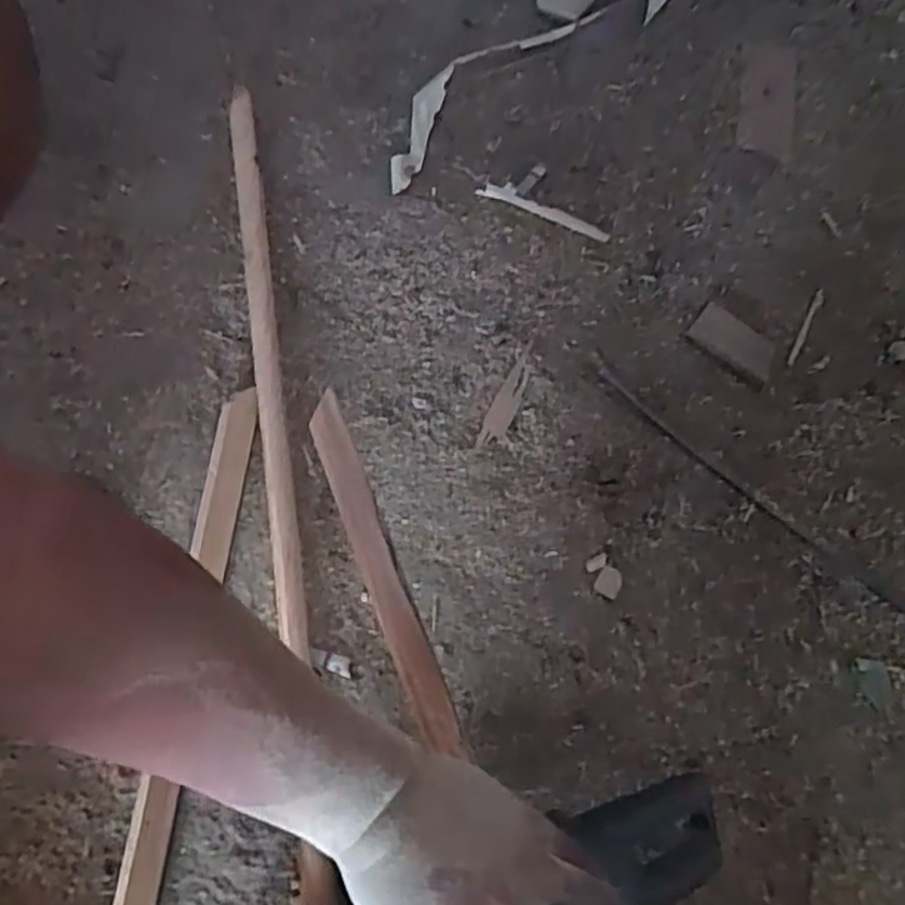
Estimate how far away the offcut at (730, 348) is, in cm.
59.5
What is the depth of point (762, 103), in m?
0.64
